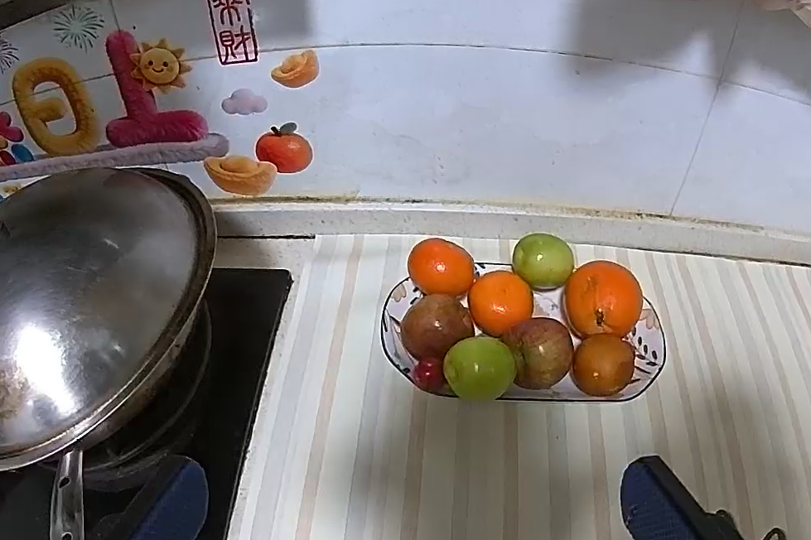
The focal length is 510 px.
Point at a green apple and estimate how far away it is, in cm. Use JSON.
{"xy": [543, 261], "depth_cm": 46.8}
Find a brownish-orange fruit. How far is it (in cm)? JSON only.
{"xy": [603, 364], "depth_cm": 40.4}
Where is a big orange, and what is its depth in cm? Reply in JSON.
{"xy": [603, 298], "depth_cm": 42.9}
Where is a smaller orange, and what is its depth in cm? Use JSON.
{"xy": [499, 302], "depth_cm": 45.8}
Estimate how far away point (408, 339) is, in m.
0.441
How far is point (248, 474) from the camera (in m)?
0.410
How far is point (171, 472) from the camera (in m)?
0.098
